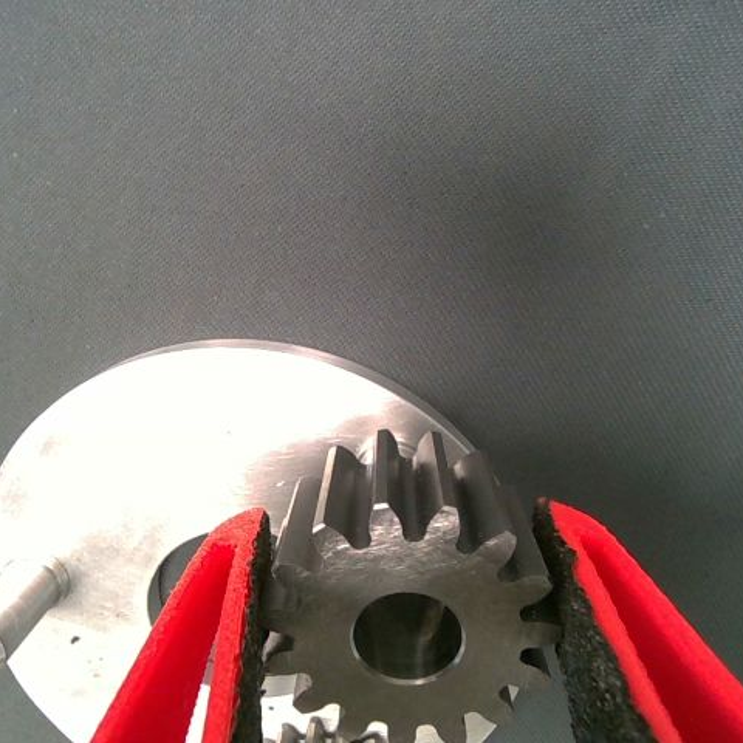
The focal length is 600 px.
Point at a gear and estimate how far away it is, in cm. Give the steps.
Position in the image: (414, 618)
Edges: (270, 586), (550, 586)
Size in the image = 550 − 270 = 280 px
Physical size ≈ 3.8 cm
Depth = focal length × physical size ÷ size in the image = 600 × 3.8 ÷ 280 = 8.1 cm
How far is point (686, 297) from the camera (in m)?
0.119
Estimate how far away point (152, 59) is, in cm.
11.3
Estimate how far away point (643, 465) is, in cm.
13.0
